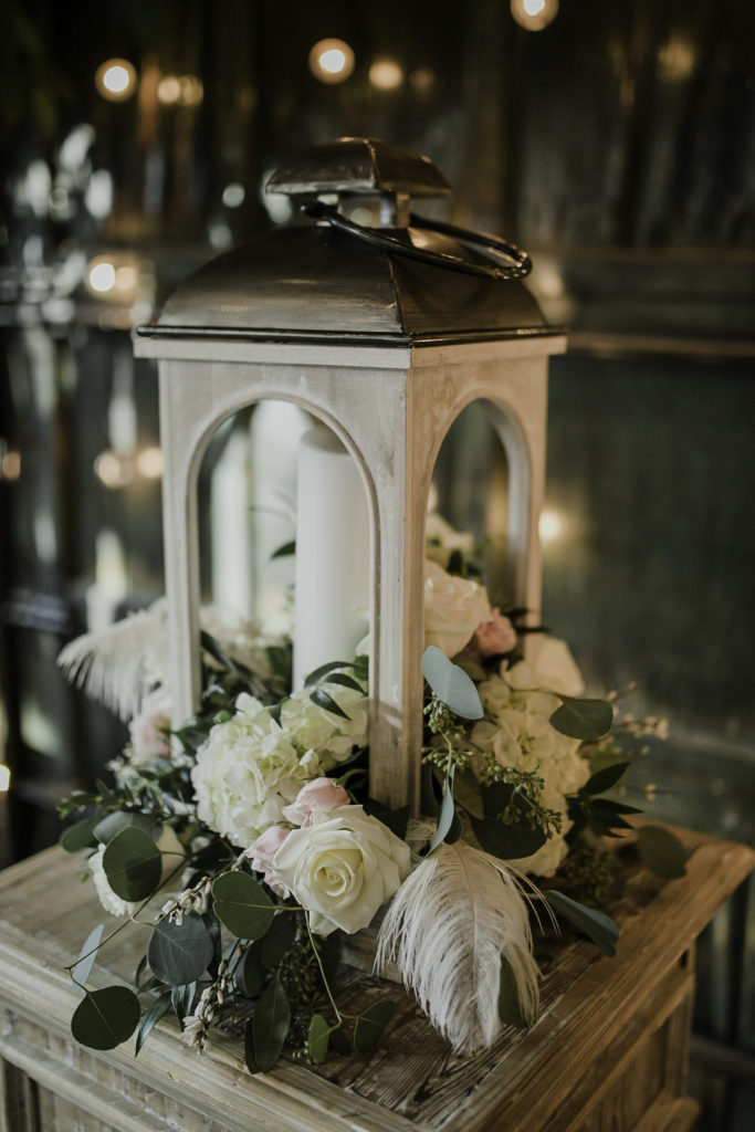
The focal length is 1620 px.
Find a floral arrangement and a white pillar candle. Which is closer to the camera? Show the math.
Floral arrangement: at (327, 849), depth ≈ 106.3 cm
White pillar candle: at (329, 556), depth ≈ 120.7 cm
Compare the depths: 106.3 < 120.7
Closer: floral arrangement
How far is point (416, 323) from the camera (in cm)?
107.6
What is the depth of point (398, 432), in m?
1.087
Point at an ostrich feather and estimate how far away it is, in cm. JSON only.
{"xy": [461, 943], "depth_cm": 104.0}
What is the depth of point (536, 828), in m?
1.101
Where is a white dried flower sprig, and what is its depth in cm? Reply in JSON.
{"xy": [206, 1010], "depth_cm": 103.9}
